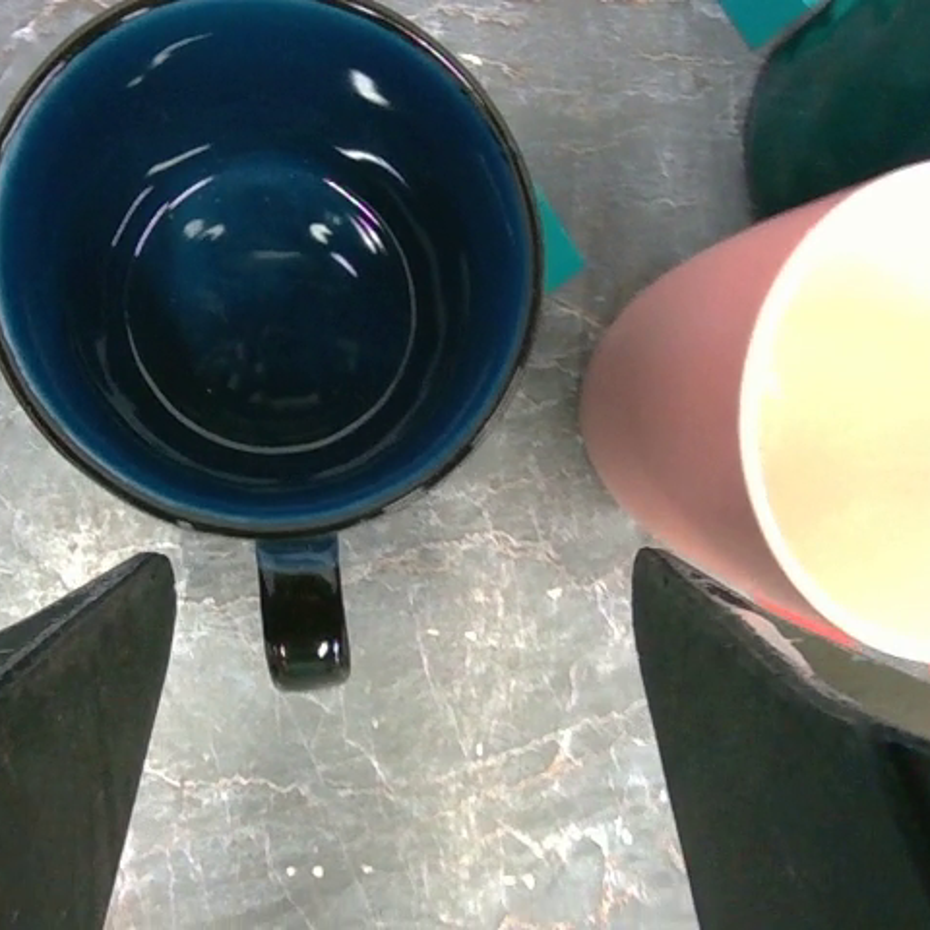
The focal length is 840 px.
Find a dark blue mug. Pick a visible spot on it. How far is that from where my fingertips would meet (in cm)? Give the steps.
Where the fingertips would meet: pixel (399, 572), depth ≈ 14.9 cm
Dark blue mug: pixel (256, 221), depth ≈ 19.2 cm
Forward = object depth - fingertip depth = 19.2 - 14.9 = 4.3 cm
Right of the fingertips ≈ -3.3 cm
Down from the fingertips ≈ -7.5 cm
Distance = √(forward² + right² + down²) = √(4.3² + (-3.3)² + (-7.5)²) = 9.3 cm
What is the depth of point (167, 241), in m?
0.186
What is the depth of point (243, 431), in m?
0.204
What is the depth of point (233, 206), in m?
0.187
